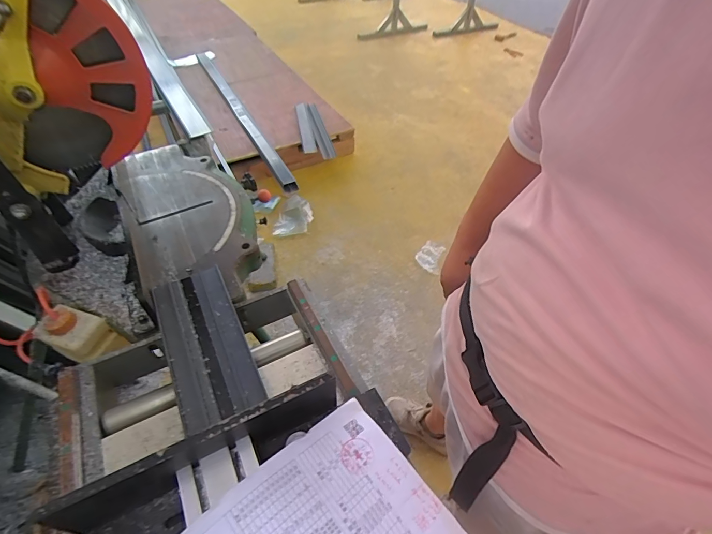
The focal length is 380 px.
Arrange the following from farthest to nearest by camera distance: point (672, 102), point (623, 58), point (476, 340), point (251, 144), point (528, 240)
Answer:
point (251, 144) > point (476, 340) > point (528, 240) > point (623, 58) > point (672, 102)

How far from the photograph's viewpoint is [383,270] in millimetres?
1744

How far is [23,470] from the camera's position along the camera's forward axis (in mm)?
1066

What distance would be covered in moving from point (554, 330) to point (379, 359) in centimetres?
120.4

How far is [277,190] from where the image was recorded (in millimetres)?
2169

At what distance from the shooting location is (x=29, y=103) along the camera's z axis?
505 mm

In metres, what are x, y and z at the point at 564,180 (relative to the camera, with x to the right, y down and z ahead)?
(0.157, -0.065, 0.286)

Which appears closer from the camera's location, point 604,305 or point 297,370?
point 604,305

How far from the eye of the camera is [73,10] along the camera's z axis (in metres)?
0.50

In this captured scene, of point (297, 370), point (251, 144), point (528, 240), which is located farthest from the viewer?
point (251, 144)

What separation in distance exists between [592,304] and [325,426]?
12.86 inches

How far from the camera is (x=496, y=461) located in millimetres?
413

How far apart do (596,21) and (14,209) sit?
0.76 m

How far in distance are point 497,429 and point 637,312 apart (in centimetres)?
21.4

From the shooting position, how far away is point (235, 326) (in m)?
0.58

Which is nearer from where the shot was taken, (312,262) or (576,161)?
(576,161)

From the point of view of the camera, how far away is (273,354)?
0.60 metres

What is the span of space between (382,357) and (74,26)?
4.121 ft

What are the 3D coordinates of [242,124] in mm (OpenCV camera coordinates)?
(-690, -866, 2306)

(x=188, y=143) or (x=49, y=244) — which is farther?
(x=188, y=143)

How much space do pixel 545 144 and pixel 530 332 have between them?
15.4 centimetres

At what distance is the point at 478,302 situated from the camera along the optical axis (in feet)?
1.23

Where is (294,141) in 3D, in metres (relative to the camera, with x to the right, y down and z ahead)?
(-0.362, -0.738, 2.222)
